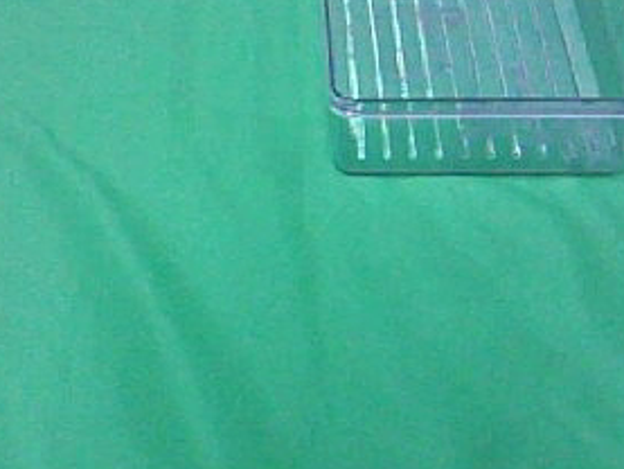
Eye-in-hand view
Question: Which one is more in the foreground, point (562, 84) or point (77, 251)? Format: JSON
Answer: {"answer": "point (77, 251)"}

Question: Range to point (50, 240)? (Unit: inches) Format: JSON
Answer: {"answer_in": 17.1}

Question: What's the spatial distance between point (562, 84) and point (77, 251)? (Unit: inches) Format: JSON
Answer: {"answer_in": 8.9}

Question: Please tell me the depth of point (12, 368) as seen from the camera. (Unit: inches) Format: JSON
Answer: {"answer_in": 15.8}

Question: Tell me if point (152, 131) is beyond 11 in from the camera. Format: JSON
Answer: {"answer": true}

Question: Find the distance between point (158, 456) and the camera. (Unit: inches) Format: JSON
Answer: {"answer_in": 15.1}

